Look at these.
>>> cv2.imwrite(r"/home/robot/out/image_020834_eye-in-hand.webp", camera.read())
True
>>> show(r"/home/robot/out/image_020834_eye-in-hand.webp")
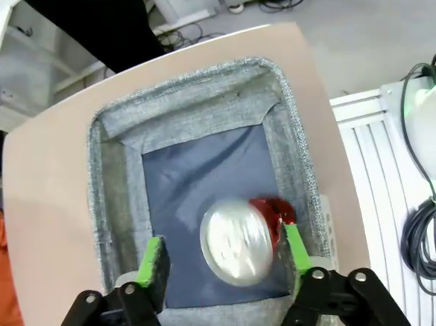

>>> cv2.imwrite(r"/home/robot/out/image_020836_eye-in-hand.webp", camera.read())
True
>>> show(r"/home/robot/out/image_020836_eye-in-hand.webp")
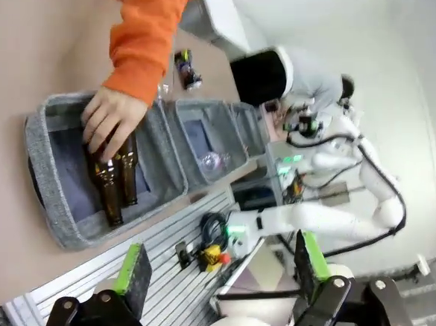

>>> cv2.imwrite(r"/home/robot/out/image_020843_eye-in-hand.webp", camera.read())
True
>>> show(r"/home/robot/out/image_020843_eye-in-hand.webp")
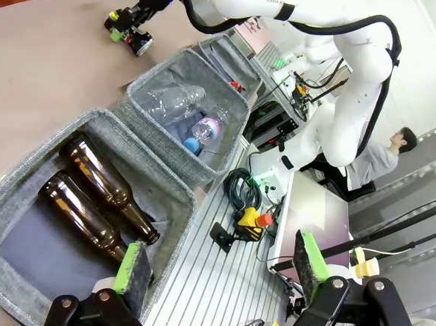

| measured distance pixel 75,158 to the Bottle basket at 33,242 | 13.0 centimetres |
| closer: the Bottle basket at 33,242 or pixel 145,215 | The Bottle basket at 33,242 |
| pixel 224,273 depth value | 68.9 centimetres |
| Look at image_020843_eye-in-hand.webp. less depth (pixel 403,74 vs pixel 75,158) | Pixel 75,158 |
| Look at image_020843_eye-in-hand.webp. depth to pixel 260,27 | 221.3 centimetres |
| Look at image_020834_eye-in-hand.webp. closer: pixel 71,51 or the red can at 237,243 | The red can at 237,243 |
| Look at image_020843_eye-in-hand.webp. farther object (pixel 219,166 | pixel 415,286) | Pixel 415,286 |
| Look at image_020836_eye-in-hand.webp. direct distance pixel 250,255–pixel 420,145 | 287.7 centimetres |
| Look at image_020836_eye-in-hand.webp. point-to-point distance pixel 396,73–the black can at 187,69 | 319.9 centimetres |
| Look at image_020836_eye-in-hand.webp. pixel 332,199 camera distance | 273.6 centimetres |
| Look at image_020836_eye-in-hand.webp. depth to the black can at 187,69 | 80.7 centimetres |
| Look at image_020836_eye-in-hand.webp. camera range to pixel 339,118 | 95.6 centimetres |
